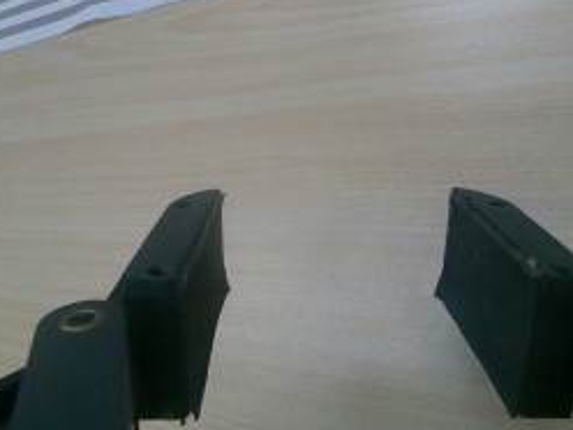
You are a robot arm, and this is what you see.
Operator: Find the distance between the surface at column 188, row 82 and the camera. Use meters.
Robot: around 0.22 m
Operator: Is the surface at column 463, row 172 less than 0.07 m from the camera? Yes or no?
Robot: no
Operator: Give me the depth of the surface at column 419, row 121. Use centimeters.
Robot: around 16 cm
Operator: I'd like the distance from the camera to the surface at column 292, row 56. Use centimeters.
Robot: around 20 cm
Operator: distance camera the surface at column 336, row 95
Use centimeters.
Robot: around 18 cm
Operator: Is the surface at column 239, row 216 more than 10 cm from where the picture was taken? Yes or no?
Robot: yes
